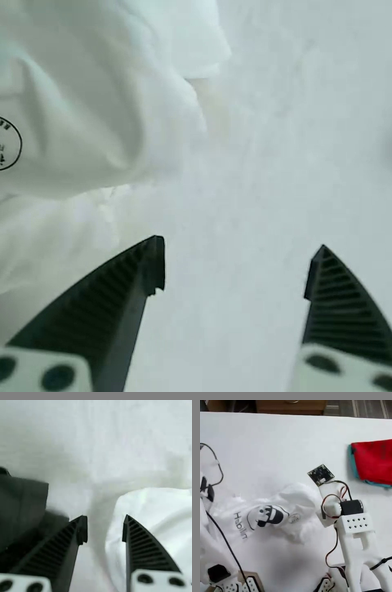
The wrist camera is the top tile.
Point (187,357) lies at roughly 0.202 m from the camera.
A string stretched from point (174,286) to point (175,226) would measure 0.032 m.
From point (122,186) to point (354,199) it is 0.122 m.
